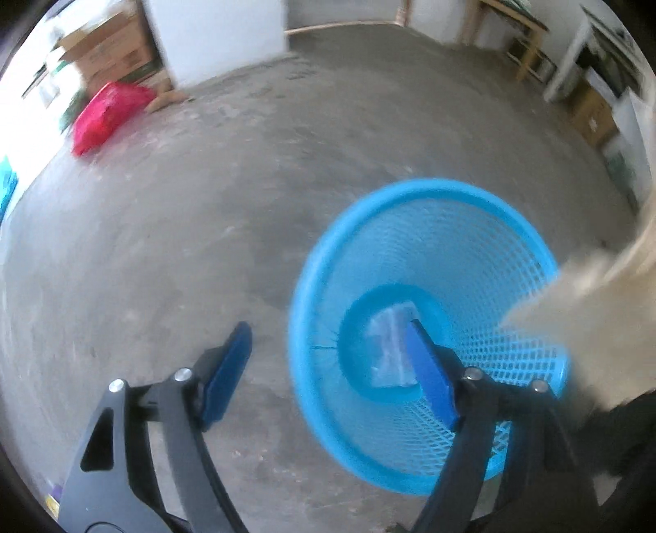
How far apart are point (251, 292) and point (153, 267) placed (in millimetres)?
193

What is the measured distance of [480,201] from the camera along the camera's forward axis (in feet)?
0.60

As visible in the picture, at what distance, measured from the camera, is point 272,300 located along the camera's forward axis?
0.35 metres

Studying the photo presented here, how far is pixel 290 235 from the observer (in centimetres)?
38.7

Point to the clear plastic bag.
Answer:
(390, 340)

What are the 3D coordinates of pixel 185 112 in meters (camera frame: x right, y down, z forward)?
(-0.379, -0.395, 0.497)

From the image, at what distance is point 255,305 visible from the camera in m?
0.35

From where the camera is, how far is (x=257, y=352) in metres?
0.33

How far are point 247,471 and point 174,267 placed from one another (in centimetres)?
34.2

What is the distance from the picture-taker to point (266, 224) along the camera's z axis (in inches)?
15.46

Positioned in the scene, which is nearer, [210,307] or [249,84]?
[210,307]

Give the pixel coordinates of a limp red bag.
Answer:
(107, 115)

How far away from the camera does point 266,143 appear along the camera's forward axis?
17.90 inches

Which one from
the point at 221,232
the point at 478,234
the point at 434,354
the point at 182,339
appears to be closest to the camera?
the point at 434,354

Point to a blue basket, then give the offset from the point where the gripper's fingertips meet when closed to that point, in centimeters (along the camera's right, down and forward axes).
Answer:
(427, 197), offset (7.5, -8.5, 4.9)

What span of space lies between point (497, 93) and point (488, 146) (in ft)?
1.50

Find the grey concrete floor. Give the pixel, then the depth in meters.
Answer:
[172, 213], 0.394 meters

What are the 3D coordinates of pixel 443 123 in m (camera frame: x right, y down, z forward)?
(0.287, -0.348, 0.517)

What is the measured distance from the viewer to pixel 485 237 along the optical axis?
21.4 cm

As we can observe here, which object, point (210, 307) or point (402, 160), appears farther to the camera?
point (402, 160)

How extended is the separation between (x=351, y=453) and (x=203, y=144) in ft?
1.88
